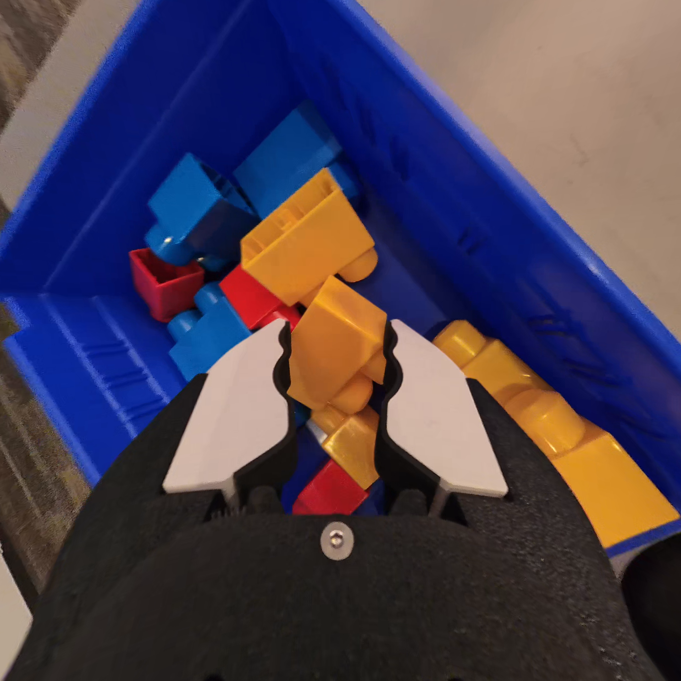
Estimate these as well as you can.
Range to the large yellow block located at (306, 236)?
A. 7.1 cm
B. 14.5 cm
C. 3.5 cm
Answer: B
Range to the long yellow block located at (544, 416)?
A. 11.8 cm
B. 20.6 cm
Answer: A
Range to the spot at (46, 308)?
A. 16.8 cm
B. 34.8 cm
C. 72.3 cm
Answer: A
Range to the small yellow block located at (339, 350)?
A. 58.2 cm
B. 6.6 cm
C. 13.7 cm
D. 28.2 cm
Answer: C
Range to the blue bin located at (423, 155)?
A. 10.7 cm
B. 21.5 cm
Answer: A
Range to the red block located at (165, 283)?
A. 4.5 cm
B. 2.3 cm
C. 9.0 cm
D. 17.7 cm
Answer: D
